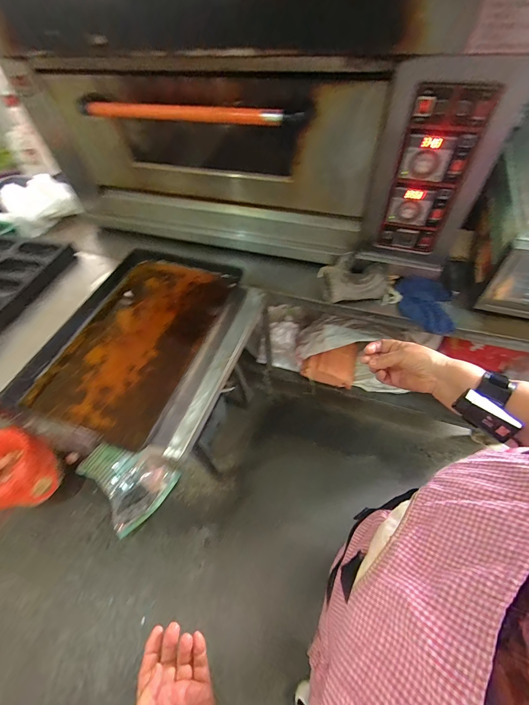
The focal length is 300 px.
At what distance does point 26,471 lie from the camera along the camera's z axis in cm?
122.2

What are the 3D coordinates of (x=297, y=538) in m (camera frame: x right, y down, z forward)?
(0.136, 0.753, 1.230)

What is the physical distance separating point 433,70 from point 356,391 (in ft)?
3.397

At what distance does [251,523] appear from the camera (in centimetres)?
124.8

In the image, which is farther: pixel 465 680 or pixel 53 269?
pixel 53 269

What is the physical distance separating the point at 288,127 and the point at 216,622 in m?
1.537

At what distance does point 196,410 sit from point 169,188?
760 millimetres

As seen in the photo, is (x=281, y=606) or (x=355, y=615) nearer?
(x=355, y=615)

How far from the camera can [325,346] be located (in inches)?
48.45

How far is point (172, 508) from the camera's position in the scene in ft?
4.121

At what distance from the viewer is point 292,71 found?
0.642m

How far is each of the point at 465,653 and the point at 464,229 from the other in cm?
114.3

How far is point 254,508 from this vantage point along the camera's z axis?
1274 mm

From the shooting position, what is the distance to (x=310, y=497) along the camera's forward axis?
51.00 inches

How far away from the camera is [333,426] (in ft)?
4.623

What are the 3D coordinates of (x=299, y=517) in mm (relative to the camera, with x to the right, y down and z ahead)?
(145, 690, 1263)

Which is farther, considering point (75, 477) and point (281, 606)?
point (75, 477)

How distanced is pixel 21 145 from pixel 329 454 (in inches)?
98.16

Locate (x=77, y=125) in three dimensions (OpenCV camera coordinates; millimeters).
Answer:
(-567, -688, 918)

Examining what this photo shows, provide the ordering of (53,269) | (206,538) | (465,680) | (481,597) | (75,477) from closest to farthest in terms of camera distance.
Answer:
(465,680) < (481,597) < (53,269) < (206,538) < (75,477)

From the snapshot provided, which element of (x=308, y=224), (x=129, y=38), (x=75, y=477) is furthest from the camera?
(x=75, y=477)

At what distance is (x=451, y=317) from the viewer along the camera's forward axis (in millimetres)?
865

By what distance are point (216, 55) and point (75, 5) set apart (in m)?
0.334
